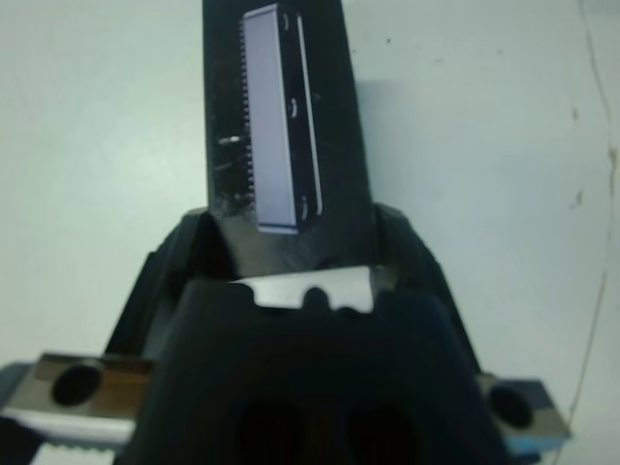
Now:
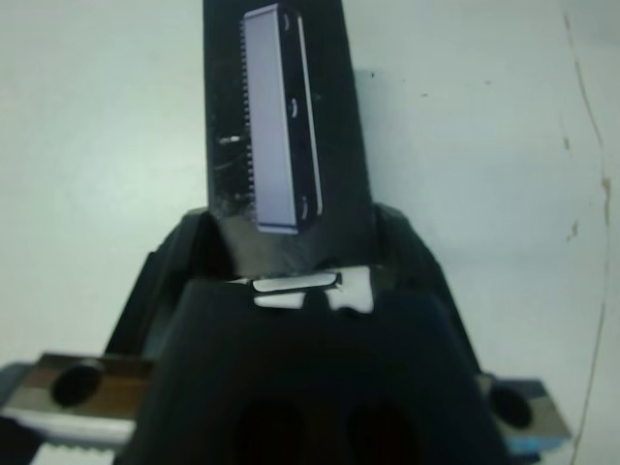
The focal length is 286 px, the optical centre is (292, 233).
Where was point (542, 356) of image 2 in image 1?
[541, 319]
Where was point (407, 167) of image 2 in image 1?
[418, 130]
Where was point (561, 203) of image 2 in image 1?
[567, 172]
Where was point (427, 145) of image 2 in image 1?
[439, 110]
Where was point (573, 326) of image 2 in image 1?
[573, 292]
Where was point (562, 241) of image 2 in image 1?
[566, 208]
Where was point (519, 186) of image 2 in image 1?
[527, 153]
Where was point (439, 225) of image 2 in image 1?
[446, 187]
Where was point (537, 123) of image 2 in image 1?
[547, 93]
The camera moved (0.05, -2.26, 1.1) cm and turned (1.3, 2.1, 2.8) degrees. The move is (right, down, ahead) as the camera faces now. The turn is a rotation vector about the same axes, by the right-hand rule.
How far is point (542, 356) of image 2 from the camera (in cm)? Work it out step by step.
Match in image 1: (541, 319)
Lens distortion: small
Without the rotation = (541, 319) rotated by (-1.3, -2.1, -2.8) degrees = (529, 312)
Shift in y = 312 - 356 = -44 px
Pixels from centre = 312 - 233 = 79 px
Depth = (focal length * move down - pixels from centre * move ahead) / shift = (286 * (-2.26) - 79 * 1.1) / (-44) = (-646.36 - 86.9) / (-44) = -733.26 / (-44) = 16.7 cm
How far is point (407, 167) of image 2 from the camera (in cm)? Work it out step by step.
Match in image 1: (418, 130)
Lens distortion: small
Without the rotation = (418, 130) rotated by (-1.3, -2.1, -2.8) degrees = (400, 133)
Shift in y = 133 - 167 = -34 px
Pixels from centre = 133 - 233 = -100 px
Depth = (focal length * move down - pixels from centre * move ahead) / shift = (286 * (-2.26) - (-100) * 1.1) / (-34) = (-646.36 - (-110)) / (-34) = -536.36 / (-34) = 15.8 cm
